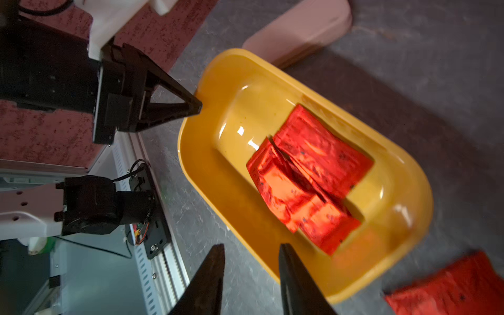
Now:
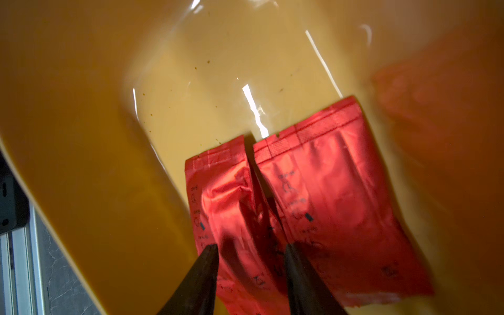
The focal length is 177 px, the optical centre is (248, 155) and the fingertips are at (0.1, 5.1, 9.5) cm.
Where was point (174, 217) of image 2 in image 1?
[241, 191]
